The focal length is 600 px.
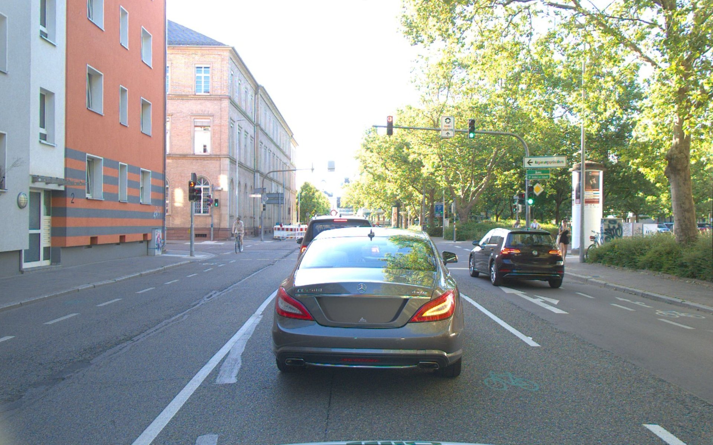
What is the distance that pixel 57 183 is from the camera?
16521 millimetres

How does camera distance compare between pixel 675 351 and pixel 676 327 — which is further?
pixel 676 327

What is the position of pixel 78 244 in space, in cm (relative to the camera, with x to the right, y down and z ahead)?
(-878, 76, 1855)

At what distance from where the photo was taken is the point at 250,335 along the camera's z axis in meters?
8.11

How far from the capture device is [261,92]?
57409 mm

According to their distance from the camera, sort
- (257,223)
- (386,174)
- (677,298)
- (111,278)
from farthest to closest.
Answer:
(386,174)
(257,223)
(111,278)
(677,298)

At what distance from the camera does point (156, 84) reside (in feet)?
85.2

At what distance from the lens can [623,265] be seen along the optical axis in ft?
64.5

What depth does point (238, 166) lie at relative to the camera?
48261mm

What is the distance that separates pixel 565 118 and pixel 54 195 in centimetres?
4924

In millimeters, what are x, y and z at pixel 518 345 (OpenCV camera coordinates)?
(1962, 1521, 7535)

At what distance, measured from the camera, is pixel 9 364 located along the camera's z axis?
6681mm

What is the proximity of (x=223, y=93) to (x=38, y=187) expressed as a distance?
2900 centimetres

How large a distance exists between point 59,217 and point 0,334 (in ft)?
34.2

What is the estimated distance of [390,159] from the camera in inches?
2811

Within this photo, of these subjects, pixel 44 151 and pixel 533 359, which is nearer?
pixel 533 359

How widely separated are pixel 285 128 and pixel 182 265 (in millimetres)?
59271

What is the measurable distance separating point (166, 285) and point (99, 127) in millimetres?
8093

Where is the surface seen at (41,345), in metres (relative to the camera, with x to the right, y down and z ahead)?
(-4.07, 1.53, 7.60)

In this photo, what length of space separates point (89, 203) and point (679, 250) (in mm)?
17865

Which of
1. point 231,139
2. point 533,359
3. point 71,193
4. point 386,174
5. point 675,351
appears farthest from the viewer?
point 386,174

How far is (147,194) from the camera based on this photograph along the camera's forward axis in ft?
83.5

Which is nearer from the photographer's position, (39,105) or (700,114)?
(39,105)
